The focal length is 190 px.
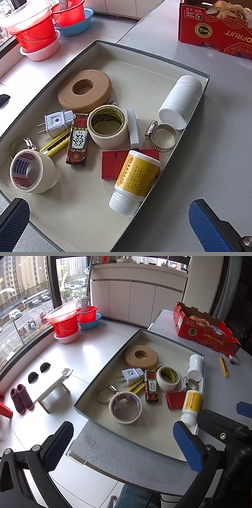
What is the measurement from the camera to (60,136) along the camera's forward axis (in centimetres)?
24.6

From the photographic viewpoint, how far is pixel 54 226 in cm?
19.4

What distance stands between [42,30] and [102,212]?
1.292 metres

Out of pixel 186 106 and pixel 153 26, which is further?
pixel 153 26

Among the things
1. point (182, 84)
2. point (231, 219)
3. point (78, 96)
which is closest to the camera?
point (231, 219)

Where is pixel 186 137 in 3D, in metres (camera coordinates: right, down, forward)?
(0.081, 0.014, 0.248)

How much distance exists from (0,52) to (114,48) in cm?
131.9

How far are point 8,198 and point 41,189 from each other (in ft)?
0.146

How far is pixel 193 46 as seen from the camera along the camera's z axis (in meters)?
0.356

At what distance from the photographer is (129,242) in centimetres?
18.3

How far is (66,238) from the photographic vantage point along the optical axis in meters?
0.186

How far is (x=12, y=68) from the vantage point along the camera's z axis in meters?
1.292

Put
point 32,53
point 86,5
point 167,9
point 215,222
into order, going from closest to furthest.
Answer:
1. point 215,222
2. point 167,9
3. point 32,53
4. point 86,5

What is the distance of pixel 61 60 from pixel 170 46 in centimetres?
106.8

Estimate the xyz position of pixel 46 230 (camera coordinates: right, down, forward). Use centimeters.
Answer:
(-8.8, 11.6, 18.0)

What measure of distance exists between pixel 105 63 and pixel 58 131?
6.24 inches

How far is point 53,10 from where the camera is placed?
50.53 inches

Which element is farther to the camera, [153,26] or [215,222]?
[153,26]

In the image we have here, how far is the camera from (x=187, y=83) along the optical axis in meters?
0.241

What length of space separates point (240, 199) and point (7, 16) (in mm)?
1531

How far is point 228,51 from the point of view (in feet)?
1.095

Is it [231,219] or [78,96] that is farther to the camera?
[78,96]

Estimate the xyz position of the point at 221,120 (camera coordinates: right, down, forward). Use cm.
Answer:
(14.0, -1.1, 25.8)
